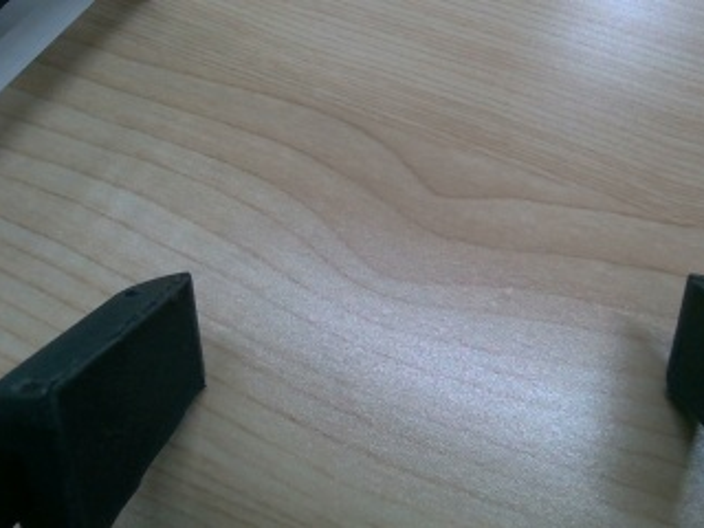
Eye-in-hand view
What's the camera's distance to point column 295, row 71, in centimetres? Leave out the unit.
15.4
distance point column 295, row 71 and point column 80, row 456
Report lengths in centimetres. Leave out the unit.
12.6
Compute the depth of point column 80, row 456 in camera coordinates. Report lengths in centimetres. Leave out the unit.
6.4
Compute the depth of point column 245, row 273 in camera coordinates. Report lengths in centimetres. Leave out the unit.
12.7
